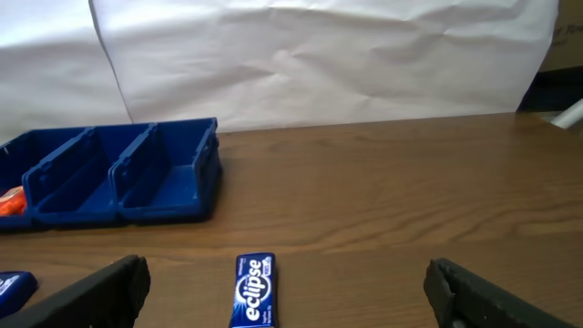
Distance and direction, both horizontal and vertical, from the gripper's aim to the blue pack at (x=256, y=295)? -> 1.2 in to the left and 5.7 in down
Along the gripper's forward direction, how far do the fingertips have left to the blue tray at (x=116, y=169)? -> 8.9 in
How far forward is the blue pack at (x=256, y=295), measured from the fingertips along where the gripper points? -> 3.9 in
Work out how far left or right the blue tray at (x=116, y=169) is from the claw. -> 8.2 in to the left
